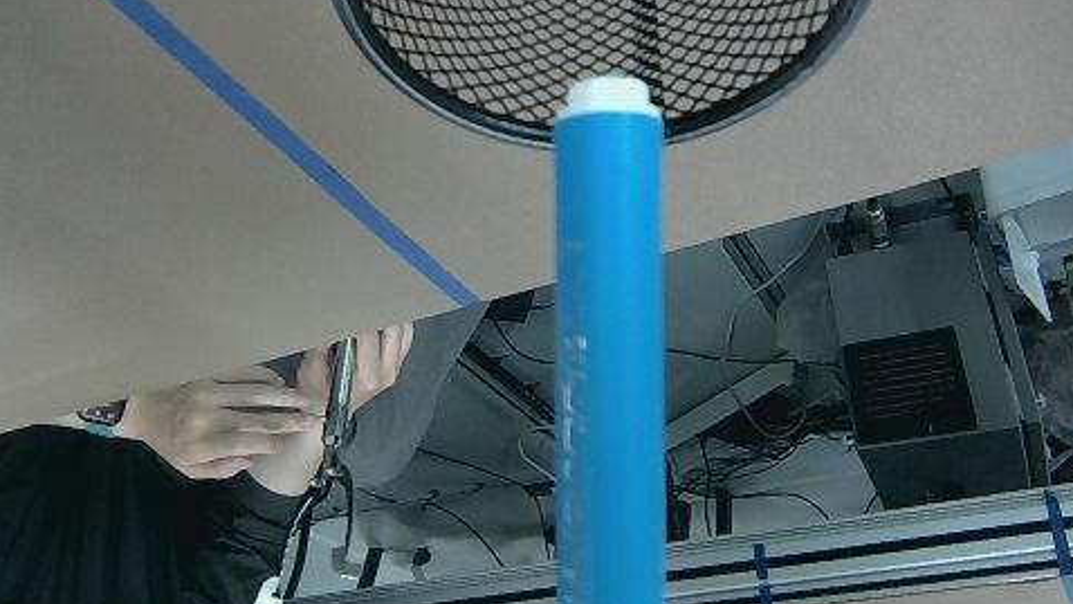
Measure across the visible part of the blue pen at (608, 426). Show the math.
True size ≈ 1.4 cm
Edge pixels: (555, 426), (663, 426)
Size in the image = 663 - 555 = 108 px
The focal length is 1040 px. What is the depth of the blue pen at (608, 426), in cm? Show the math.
Distance = focal length · true size / size in the image = 1040 · 1.4 / 108 = 13.5 cm
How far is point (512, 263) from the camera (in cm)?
41.9
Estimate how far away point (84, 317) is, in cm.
46.4
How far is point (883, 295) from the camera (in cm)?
156.0
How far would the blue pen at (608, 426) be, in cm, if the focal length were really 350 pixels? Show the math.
Distance = focal length · true size / size in the image = 350 · 1.4 / 108 = 4.5 cm
